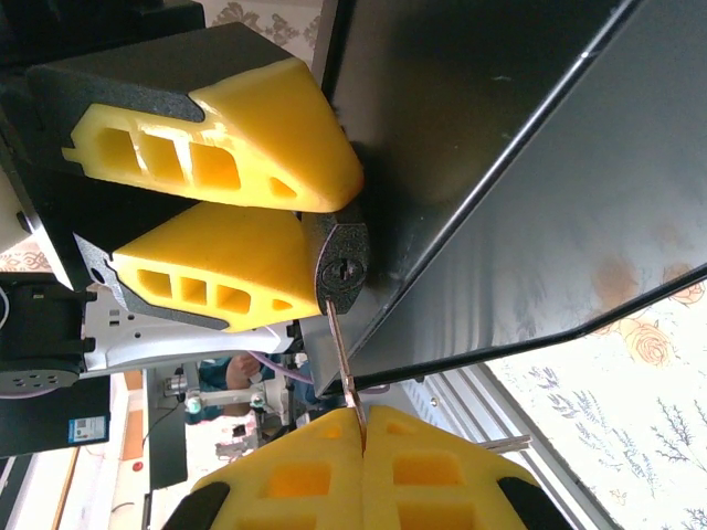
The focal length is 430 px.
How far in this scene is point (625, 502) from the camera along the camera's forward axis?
0.253 metres

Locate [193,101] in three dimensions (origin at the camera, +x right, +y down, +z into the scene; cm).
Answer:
(-3.3, -3.3, 8.6)

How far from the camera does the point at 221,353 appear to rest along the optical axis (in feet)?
1.525

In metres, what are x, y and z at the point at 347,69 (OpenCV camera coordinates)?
(-0.003, -0.053, 0.116)

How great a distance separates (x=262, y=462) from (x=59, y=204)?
0.329ft

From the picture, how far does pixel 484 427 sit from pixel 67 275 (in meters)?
0.359

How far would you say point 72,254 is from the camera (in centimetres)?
13.1

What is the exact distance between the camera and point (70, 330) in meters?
0.376

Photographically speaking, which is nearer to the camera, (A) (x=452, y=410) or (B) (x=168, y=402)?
(A) (x=452, y=410)

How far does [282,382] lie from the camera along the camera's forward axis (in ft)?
4.704

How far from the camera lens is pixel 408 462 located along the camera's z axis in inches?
2.76

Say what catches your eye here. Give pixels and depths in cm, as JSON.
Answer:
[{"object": "padlock", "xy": [344, 266], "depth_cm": 10.7}]

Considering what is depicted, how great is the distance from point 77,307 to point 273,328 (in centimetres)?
18.2

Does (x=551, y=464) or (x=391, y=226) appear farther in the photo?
(x=551, y=464)

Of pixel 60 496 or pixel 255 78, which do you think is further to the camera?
pixel 60 496

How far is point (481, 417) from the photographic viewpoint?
39.4 centimetres

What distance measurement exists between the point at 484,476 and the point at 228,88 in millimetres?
86

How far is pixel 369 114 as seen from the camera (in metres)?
0.107
